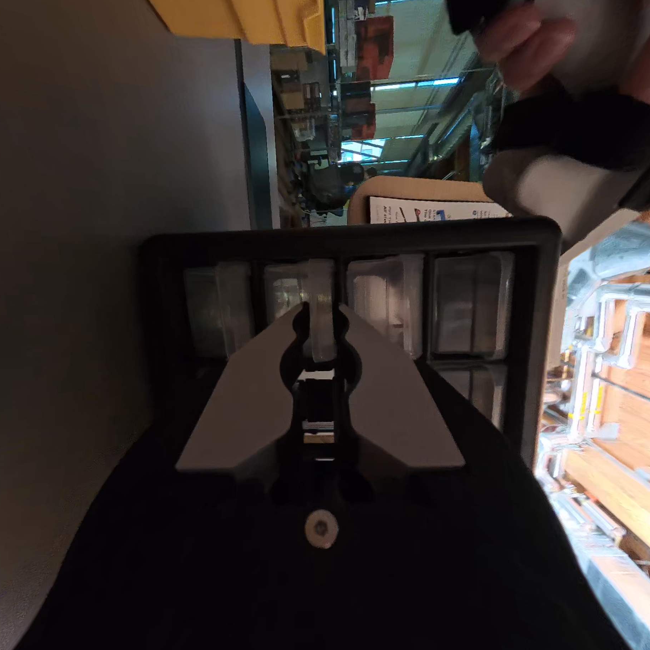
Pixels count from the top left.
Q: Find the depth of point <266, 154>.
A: The camera is 44.0 cm from point <266, 154>.
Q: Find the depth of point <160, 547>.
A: The camera is 4.8 cm from point <160, 547>.
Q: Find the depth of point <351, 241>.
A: The camera is 14.3 cm from point <351, 241>.
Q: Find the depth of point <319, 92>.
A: The camera is 365.7 cm from point <319, 92>.
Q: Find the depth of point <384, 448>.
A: The camera is 6.7 cm from point <384, 448>.
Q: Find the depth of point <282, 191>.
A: The camera is 411.7 cm from point <282, 191>.
